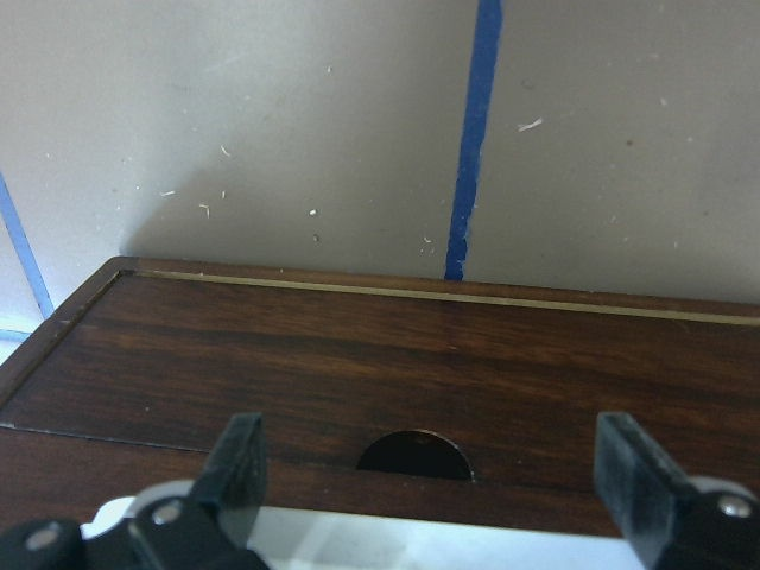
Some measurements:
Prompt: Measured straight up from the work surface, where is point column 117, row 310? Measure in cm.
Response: About 4.5 centimetres.

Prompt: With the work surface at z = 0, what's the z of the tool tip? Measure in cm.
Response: About 12.4 centimetres.

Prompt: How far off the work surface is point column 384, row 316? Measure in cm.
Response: About 3.2 centimetres.

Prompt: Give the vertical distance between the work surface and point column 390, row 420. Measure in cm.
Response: About 9.2 centimetres.

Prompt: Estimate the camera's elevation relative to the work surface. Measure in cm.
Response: About 23.2 centimetres.

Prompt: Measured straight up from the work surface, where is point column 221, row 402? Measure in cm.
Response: About 9.1 centimetres.

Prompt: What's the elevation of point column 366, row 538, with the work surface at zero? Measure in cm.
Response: About 14.1 centimetres.

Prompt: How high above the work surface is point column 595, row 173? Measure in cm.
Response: About 0.0 centimetres.

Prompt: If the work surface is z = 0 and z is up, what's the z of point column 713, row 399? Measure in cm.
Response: About 6.5 centimetres.

